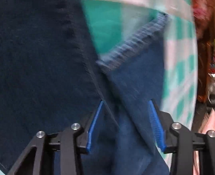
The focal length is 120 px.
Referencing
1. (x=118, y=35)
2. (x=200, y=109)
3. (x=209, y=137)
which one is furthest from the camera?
(x=200, y=109)

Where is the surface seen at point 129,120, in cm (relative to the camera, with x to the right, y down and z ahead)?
(2.8, 4.5, 16.3)

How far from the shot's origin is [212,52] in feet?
2.58

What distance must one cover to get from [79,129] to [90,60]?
0.223ft

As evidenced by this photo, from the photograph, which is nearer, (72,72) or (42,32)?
(42,32)

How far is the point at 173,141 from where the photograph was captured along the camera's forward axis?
0.07 m

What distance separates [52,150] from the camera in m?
0.07

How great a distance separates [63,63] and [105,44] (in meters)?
0.05

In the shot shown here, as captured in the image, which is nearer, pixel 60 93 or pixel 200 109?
pixel 60 93

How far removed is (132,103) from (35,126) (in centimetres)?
11.6

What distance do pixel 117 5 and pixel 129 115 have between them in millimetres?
140

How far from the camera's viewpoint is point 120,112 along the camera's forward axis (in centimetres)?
15.8

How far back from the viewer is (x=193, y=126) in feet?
2.35

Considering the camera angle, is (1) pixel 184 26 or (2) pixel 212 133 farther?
(1) pixel 184 26

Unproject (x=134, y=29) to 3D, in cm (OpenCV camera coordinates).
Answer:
(3.4, -7.6, 14.7)

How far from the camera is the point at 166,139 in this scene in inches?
2.62

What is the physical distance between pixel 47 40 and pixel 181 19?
0.32 m

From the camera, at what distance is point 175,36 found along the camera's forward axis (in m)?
0.23

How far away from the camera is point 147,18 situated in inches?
6.18

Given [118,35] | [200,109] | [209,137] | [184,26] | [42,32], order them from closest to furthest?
1. [209,137]
2. [42,32]
3. [118,35]
4. [184,26]
5. [200,109]

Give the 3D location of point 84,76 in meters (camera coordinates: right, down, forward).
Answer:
(-0.022, -0.011, 0.119)

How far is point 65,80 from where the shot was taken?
108mm
